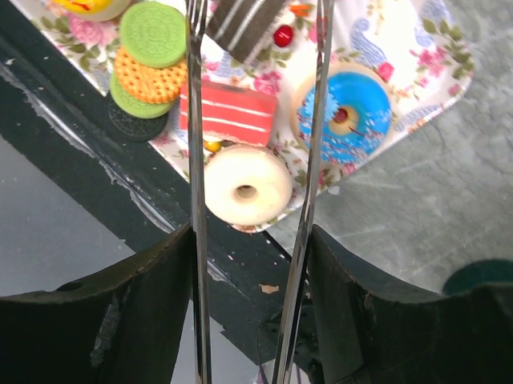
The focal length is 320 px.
### Ranking the objects by how close they appear to the image's bottom edge, closest first, does the white doughnut at pixel (247, 186) rank above the red cake slice at pixel (227, 114)?
yes

### In normalised coordinates running from -1 at the left edge to +1 at the right edge, is the floral tray at pixel (417, 73)'s horizontal coordinate positive or negative?
positive

